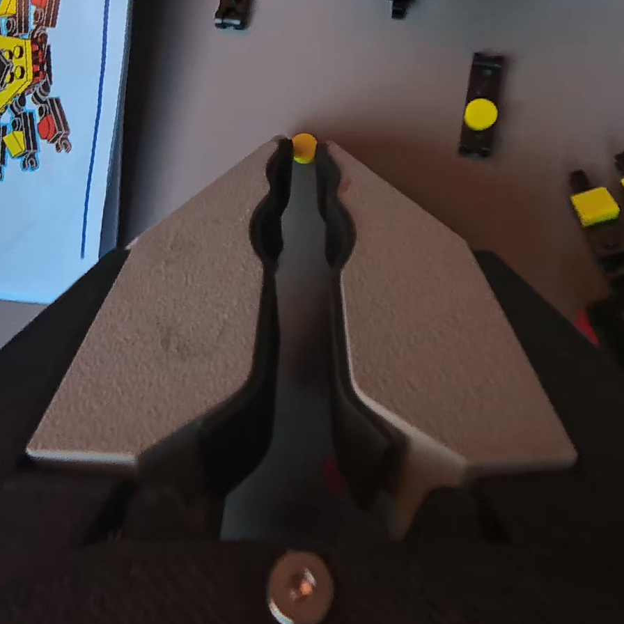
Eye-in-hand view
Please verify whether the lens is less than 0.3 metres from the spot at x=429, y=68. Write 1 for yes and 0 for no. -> 1
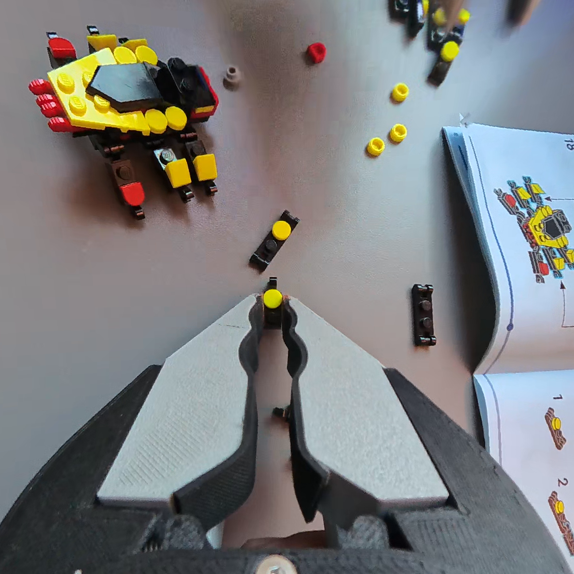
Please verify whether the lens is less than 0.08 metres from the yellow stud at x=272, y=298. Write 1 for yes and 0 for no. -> 0
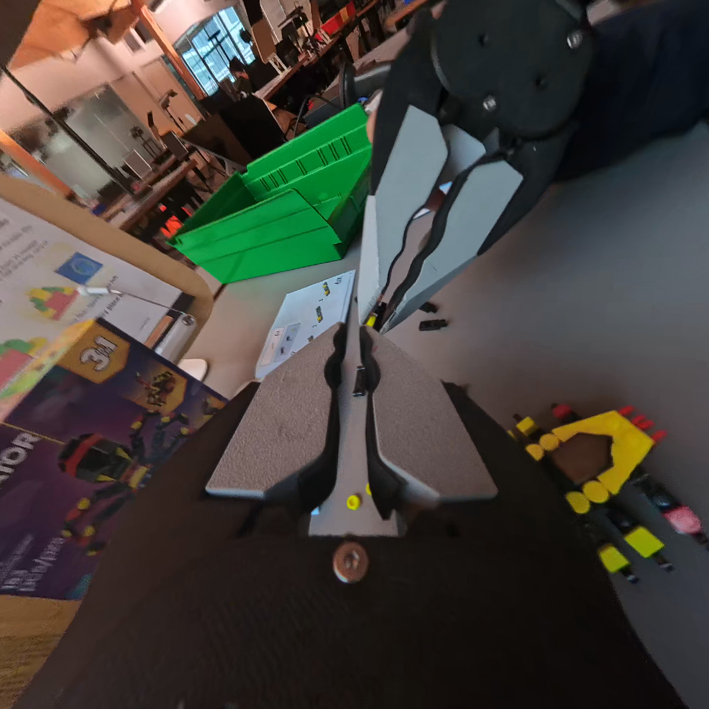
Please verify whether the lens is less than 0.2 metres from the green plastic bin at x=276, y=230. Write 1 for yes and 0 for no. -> 0
